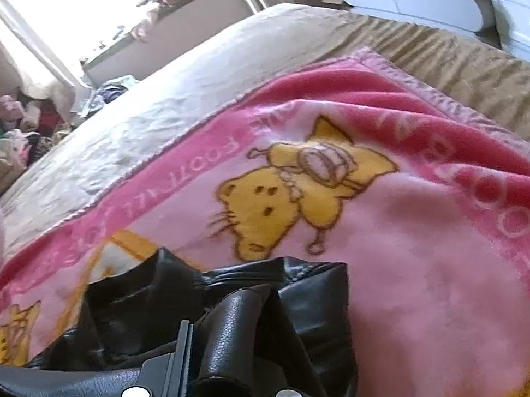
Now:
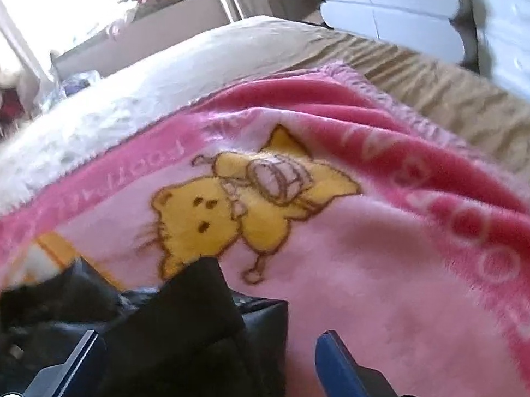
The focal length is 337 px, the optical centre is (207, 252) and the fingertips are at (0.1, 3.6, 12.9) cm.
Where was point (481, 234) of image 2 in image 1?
[499, 197]
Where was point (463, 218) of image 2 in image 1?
[483, 184]
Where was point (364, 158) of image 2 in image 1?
[397, 139]
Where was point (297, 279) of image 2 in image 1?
[352, 247]
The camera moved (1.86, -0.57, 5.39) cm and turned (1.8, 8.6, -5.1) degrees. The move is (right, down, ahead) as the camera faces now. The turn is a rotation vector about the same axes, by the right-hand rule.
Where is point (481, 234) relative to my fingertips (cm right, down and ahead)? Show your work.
In image 1: (499, 197)
Lens distortion: too large to triangulate
Depth ≈ 18.8 cm
Right of the camera ≈ 20.3 cm
Down from the camera ≈ -1.3 cm
From the fingertips = (right, down, depth) - fingertips = (20.3, -1.3, 18.8) - (0.1, 3.6, 12.9) = (20.2, -4.9, 5.9) cm
Between the fingers? no
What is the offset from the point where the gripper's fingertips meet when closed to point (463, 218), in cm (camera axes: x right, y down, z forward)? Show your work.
In image 1: (483, 184)
Lens distortion: too large to triangulate
Depth ≈ 20.1 cm
Right of the camera ≈ 19.5 cm
Down from the camera ≈ -2.6 cm
From the fingertips = (right, down, depth) - fingertips = (19.5, -2.6, 20.1) - (0.1, 3.6, 12.9) = (19.4, -6.2, 7.2) cm
Between the fingers? no
